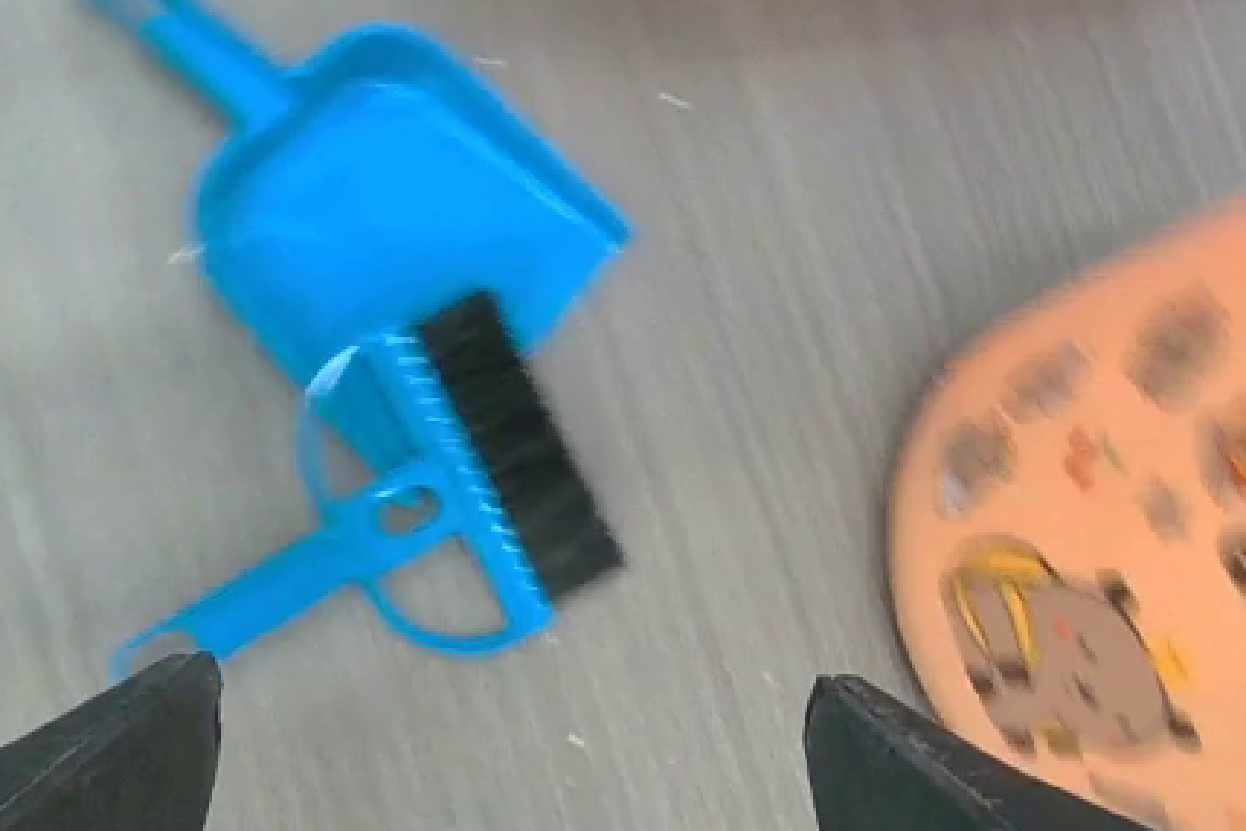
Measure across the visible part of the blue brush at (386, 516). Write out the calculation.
Actual span ≈ 14.7 cm
Edge pixels: (123, 648), (557, 431)
Apparent span = sqrt((557 - 123)^2 + (648 - 431)^2) = 485 px
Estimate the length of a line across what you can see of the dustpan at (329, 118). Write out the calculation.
Actual span ≈ 9.9 cm
Edge pixels: (205, 248), (412, 32)
Apparent span = sqrt((412 - 205)^2 + (248 - 32)^2) = 299 px
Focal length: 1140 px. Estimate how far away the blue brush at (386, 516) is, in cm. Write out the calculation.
Depth = focal length * actual span / apparent span = 1140 * 14.7 / 485 = 34.6 cm
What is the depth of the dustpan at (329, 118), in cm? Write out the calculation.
Depth = focal length * actual span / apparent span = 1140 * 9.9 / 299 = 37.7 cm
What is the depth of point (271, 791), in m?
0.34
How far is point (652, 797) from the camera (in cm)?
38.0
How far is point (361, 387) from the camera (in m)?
0.35
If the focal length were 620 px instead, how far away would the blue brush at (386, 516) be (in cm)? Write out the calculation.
Depth = focal length * actual span / apparent span = 620 * 14.7 / 485 = 18.8 cm
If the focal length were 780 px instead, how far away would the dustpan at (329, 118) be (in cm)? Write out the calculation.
Depth = focal length * actual span / apparent span = 780 * 9.9 / 299 = 25.8 cm
